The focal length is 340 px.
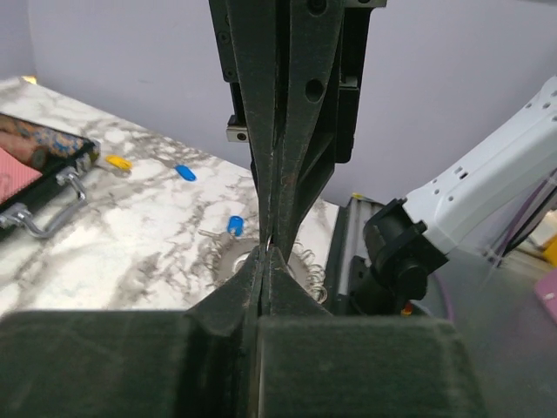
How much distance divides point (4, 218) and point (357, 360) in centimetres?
43.4

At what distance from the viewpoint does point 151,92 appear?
0.697m

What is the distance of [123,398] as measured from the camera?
29mm

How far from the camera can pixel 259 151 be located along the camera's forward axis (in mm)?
153

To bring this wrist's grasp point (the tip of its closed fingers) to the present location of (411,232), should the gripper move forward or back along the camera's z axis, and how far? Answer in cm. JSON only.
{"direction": "forward", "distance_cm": 20.1}

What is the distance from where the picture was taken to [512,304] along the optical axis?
0.563m

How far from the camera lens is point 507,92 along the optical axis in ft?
1.786

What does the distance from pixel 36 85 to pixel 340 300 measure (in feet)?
2.416

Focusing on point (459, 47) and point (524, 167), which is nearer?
point (524, 167)

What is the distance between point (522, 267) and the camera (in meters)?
0.675

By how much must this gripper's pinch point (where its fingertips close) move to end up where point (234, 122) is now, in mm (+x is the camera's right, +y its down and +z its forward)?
(-23, -76, 66)

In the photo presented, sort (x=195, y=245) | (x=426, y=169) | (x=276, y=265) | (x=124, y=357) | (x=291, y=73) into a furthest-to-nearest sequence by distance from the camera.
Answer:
(x=426, y=169)
(x=195, y=245)
(x=291, y=73)
(x=276, y=265)
(x=124, y=357)

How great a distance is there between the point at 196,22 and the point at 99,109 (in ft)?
0.997

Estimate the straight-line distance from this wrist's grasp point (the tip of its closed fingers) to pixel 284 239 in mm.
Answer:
12

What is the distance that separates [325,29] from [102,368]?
13.8 centimetres

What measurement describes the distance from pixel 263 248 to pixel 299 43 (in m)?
0.084

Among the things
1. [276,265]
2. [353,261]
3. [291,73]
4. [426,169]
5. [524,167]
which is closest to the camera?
[276,265]

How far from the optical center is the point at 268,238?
156 millimetres

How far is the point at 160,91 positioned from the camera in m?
0.691

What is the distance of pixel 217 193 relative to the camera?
57.3 cm

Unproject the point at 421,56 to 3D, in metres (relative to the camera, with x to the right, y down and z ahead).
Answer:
(0.229, -0.255, 0.548)

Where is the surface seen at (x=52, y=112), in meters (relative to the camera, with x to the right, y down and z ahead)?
(-0.424, -0.186, 0.626)

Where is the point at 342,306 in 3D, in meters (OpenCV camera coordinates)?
(0.081, 0.123, 0.448)

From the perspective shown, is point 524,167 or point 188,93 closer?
point 524,167

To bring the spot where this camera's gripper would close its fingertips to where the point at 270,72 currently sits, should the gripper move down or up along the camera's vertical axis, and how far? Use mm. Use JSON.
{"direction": "up", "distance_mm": 78}

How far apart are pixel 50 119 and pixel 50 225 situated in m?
0.309

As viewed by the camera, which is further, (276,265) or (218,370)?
(276,265)
